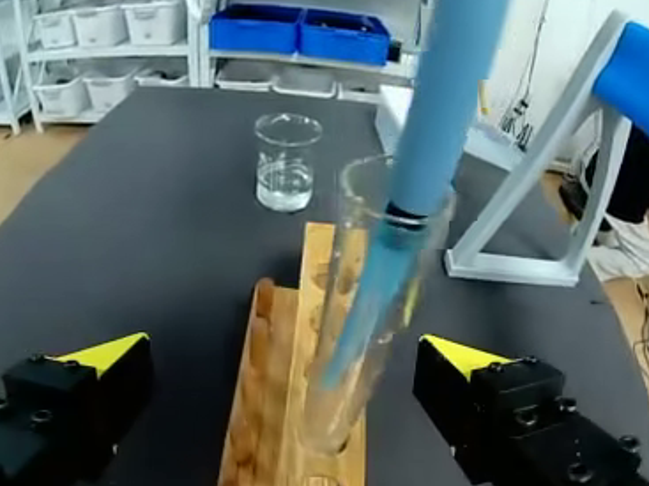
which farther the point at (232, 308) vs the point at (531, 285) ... point at (531, 285)
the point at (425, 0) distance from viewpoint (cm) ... 175.6
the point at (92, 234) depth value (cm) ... 31.5
